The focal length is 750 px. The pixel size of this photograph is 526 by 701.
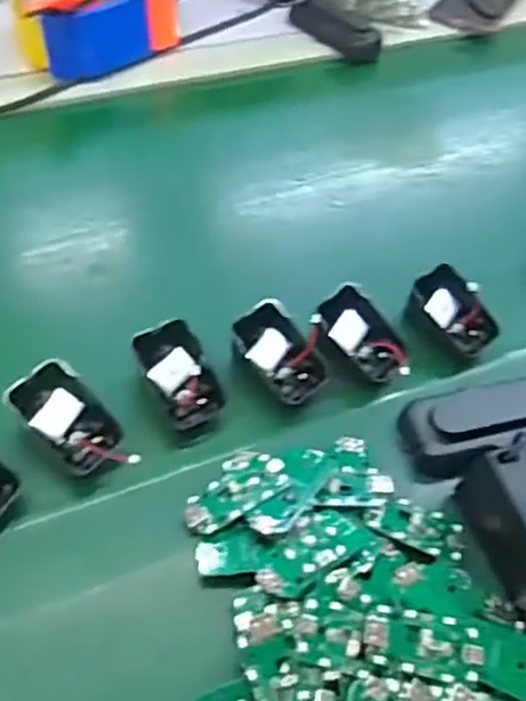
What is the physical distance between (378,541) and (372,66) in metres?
0.583

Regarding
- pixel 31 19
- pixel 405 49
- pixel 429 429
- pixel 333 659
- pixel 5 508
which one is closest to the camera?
pixel 333 659

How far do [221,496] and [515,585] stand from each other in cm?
17.7

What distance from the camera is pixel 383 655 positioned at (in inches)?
15.36

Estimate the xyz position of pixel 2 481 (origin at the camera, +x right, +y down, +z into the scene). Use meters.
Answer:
(-0.151, 0.076, 0.435)

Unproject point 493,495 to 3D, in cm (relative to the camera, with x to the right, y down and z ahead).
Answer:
(13.5, 8.5, 44.4)

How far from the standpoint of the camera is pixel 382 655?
1.280 ft

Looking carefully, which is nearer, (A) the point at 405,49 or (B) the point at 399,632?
(B) the point at 399,632

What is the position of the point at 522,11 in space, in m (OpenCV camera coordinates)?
(0.315, -0.412, 0.896)

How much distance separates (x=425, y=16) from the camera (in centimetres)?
84.5

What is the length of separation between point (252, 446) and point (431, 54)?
58.4 centimetres

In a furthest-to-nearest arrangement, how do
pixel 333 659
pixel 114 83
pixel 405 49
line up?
pixel 405 49 → pixel 114 83 → pixel 333 659

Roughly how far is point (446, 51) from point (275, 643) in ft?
2.399

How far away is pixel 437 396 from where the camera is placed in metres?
0.498

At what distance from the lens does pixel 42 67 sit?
69.5 centimetres

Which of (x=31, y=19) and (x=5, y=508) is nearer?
(x=5, y=508)

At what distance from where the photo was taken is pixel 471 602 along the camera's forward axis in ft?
1.410

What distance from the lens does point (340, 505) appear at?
443 millimetres

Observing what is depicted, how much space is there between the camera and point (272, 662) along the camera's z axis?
38.3 cm

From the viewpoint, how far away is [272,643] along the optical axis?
386 millimetres

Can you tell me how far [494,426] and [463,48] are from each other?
0.578 meters

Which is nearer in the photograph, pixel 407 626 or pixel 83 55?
pixel 407 626

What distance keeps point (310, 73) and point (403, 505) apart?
51.8 cm
